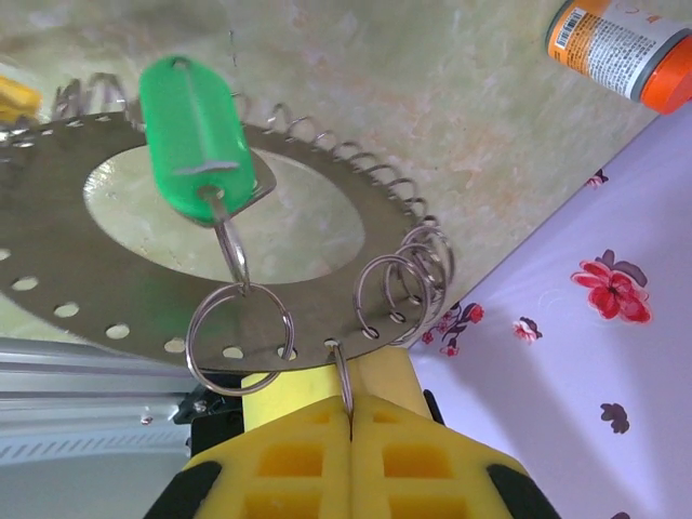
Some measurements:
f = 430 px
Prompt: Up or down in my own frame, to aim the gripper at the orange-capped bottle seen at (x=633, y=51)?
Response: Up.

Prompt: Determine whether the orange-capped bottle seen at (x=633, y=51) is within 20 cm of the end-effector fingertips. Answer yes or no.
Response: No.

